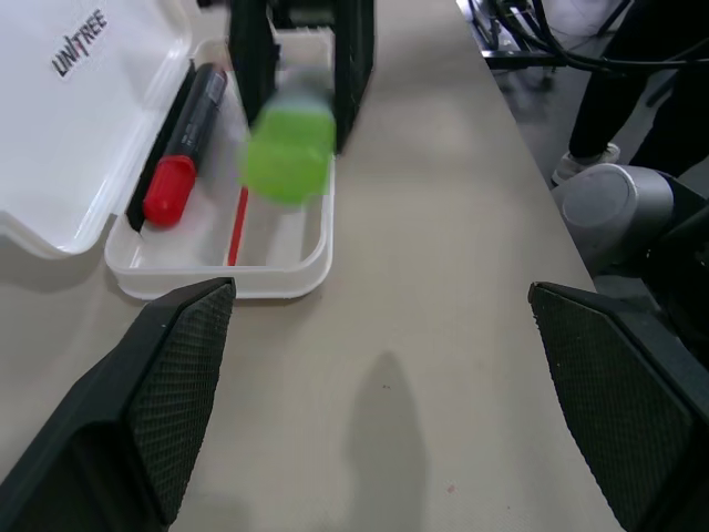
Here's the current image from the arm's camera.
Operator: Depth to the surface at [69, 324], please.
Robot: That's 0.169 m.
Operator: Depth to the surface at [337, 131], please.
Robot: That's 0.161 m.
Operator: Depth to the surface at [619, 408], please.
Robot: That's 0.069 m.
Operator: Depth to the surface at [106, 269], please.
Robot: That's 0.184 m.
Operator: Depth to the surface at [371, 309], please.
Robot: That's 0.169 m.
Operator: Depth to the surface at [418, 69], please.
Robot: That's 0.290 m.
